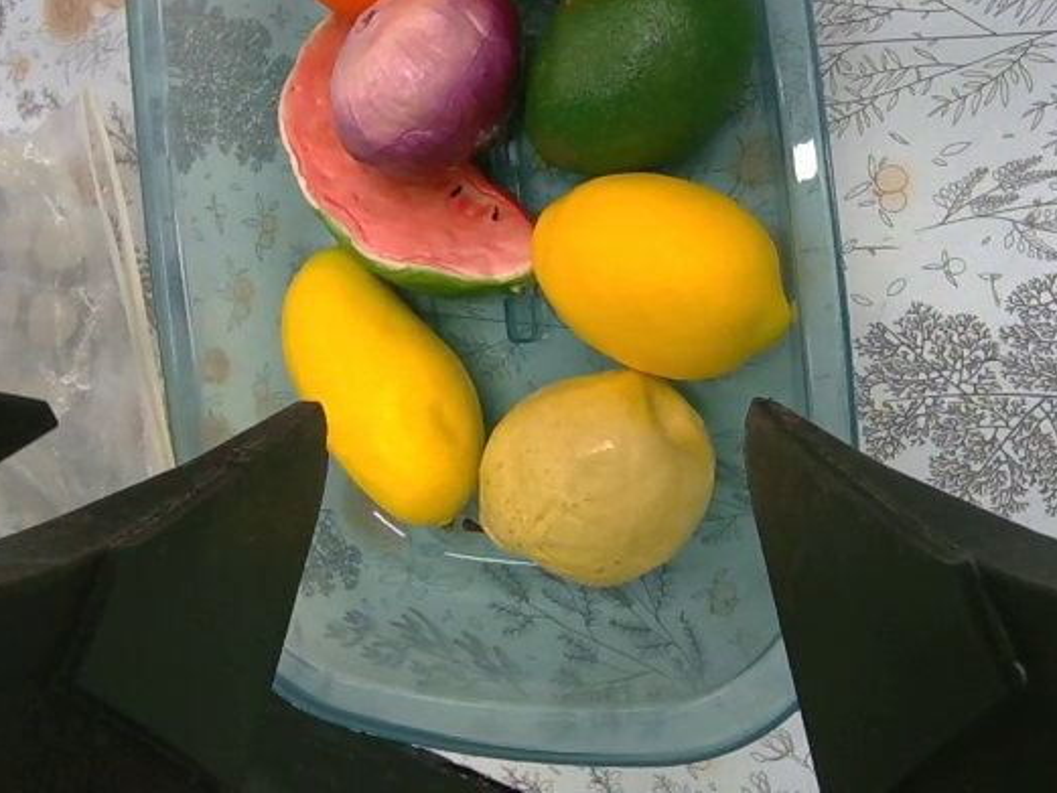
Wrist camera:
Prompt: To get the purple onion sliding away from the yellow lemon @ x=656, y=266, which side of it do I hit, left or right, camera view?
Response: right

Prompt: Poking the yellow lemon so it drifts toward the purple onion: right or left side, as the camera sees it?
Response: right

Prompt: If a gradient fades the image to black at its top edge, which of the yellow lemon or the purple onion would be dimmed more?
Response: the purple onion

